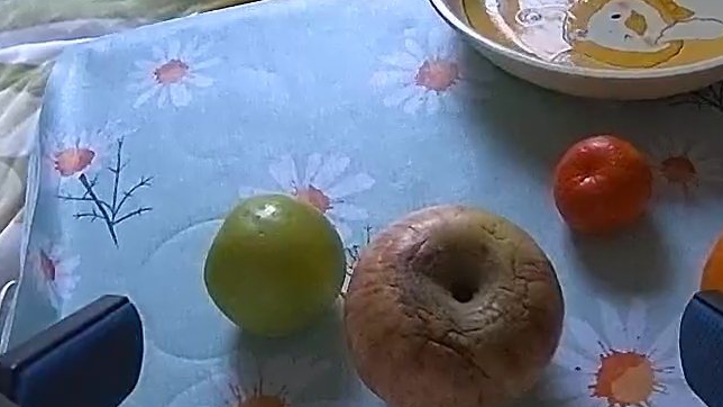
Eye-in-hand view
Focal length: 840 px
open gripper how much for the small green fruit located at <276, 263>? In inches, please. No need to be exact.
2
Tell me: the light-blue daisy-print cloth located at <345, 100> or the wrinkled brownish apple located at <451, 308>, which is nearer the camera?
wrinkled brownish apple
